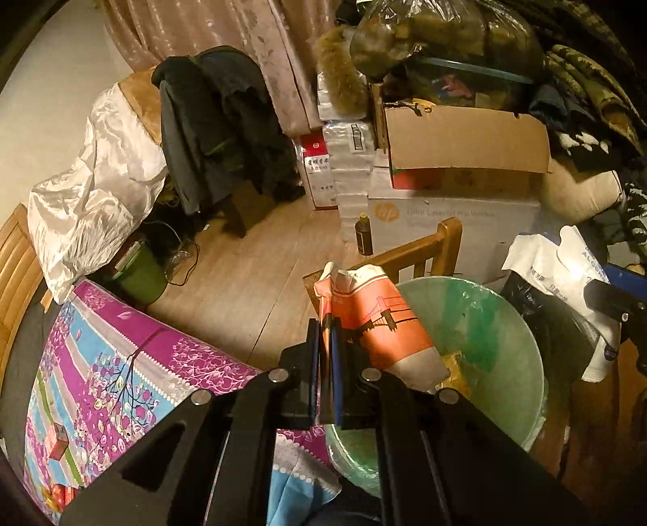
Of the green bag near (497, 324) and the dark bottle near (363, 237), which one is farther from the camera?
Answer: the dark bottle
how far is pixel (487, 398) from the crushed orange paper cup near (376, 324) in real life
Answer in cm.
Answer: about 29.9 cm
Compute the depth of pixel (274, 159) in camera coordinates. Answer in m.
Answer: about 1.150 m
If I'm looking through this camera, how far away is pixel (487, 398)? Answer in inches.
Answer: about 10.7 in
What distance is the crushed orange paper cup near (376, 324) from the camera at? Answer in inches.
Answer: about 5.3 in
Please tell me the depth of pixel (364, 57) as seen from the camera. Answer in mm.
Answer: about 365 mm
